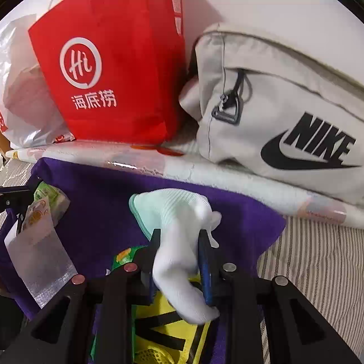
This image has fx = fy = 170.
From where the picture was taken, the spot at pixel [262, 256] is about 6.4in away.
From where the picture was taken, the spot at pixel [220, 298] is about 2.4in away.
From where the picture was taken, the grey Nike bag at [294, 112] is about 5.4in away.
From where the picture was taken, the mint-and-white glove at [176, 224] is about 4.1in away.
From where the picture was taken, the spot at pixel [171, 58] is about 7.2in away.
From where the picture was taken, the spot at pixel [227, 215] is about 6.3in away.
